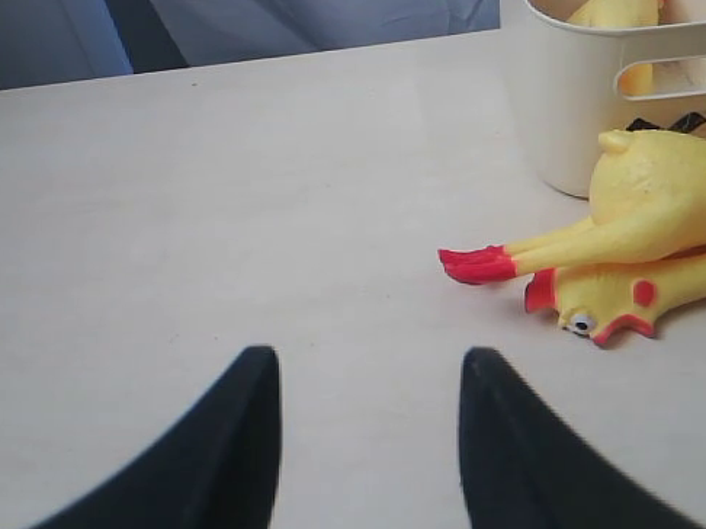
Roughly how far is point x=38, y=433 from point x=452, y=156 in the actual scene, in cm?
Looks like 35.2 cm.
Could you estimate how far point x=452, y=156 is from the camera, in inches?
Close to 22.5 in.
